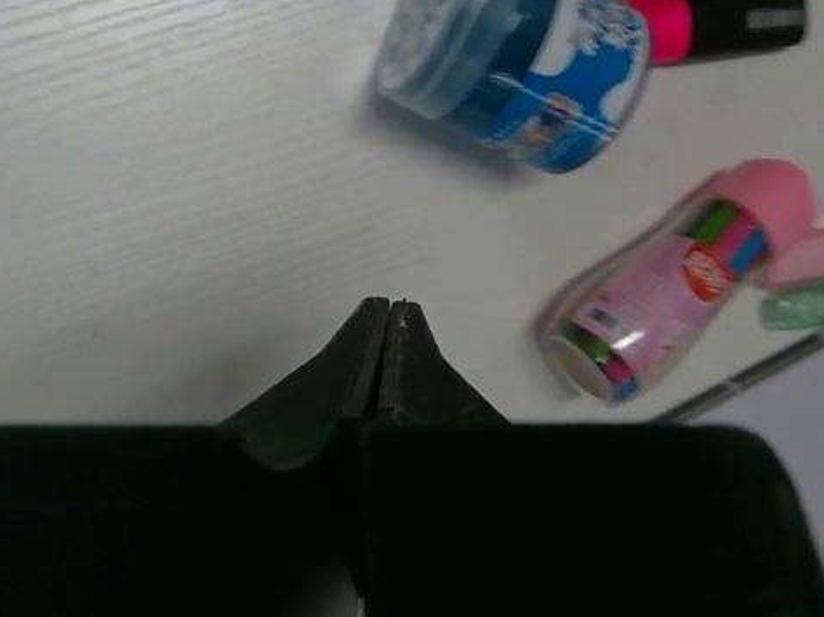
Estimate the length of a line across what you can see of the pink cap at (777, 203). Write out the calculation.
Real span ~ 4.0 cm
Endpoints: (741, 163), (807, 235)
Span in pixels = sqrt((807 - 741)**2 + (235 - 163)**2) = 98 px
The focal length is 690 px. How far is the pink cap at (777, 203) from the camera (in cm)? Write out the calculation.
Depth = focal length * real span / span in pixels = 690 * 4.0 / 98 = 28.2 cm
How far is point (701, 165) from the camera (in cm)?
31.0
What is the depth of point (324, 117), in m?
0.248
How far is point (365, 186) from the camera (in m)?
0.257
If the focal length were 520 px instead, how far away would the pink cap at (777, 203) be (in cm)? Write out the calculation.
Depth = focal length * real span / span in pixels = 520 * 4.0 / 98 = 21.2 cm
